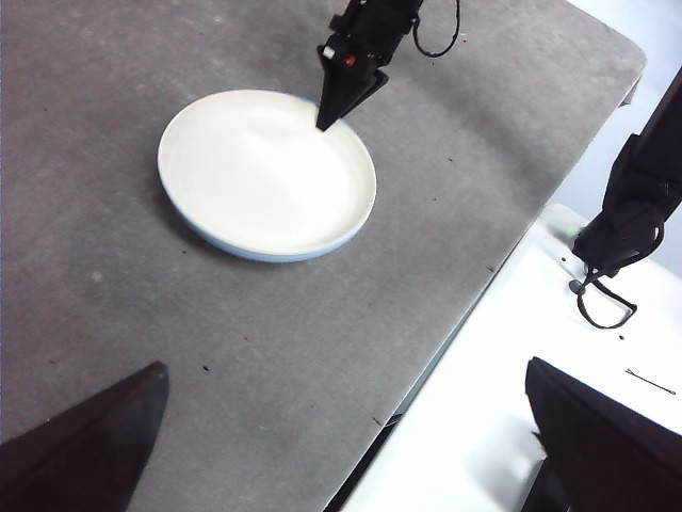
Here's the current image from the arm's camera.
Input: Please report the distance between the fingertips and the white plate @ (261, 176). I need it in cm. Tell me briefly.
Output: The distance separating the white plate @ (261, 176) from the fingertips is 42.7 centimetres.
